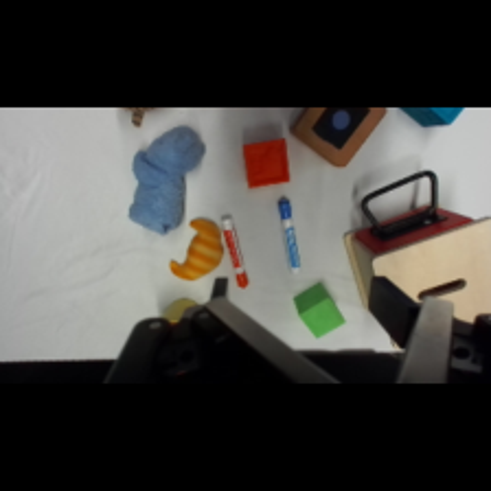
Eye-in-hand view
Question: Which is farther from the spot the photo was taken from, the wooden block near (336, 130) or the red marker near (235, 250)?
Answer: red marker

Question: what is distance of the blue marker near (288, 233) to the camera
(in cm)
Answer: 41.9

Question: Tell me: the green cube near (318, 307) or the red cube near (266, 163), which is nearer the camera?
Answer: red cube

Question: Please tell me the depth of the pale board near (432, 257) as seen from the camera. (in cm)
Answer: 32.7

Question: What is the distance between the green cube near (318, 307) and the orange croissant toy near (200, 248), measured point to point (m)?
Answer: 0.213

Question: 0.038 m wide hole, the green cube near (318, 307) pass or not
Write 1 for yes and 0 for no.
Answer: 0

